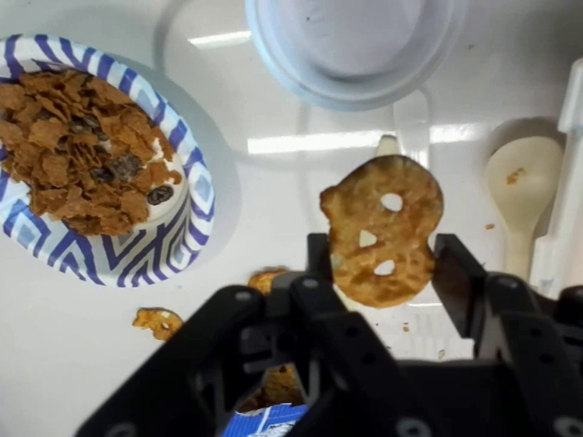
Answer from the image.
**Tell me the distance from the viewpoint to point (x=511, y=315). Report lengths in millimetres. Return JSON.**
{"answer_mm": 103}

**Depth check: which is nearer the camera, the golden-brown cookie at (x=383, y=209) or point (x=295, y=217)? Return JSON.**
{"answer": "golden-brown cookie at (x=383, y=209)"}

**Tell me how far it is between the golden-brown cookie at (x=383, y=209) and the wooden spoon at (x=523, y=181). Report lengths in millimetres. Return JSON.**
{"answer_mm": 115}

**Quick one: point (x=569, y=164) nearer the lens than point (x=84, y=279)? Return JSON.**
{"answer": true}

